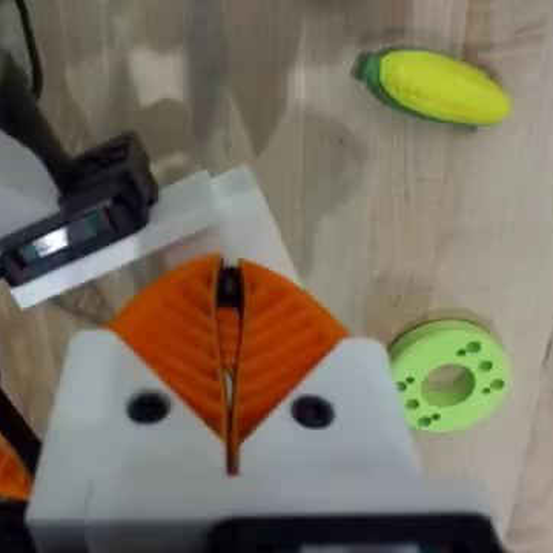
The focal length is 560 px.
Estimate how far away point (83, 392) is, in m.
0.142
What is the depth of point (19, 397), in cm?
43.1
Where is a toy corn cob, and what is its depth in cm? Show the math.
Location: (433, 85)
Endpoints: (422, 117), (443, 55)
Apparent size = sqrt((443 - 422)^2 + (117 - 55)^2) = 65 px
Physical size ≈ 3.4 cm
Depth = focal length * physical size / apparent size = 560 * 3.4 / 65 = 29.3 cm
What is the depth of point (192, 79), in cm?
33.6
